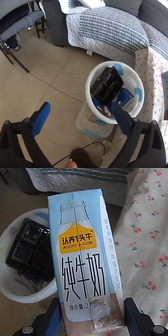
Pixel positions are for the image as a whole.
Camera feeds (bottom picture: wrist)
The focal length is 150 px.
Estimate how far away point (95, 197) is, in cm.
11.5
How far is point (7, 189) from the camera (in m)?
0.958
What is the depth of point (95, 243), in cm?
10.9
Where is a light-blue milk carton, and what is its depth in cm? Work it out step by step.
Position in the image: (85, 257)
Endpoints: (54, 267), (116, 257)
Size in pixels = √((116 - 54)² + (267 - 257)²) = 63 px
Physical size ≈ 4.6 cm
Distance from the camera = focal length · physical size / size in pixels = 150 · 4.6 / 63 = 11.0 cm
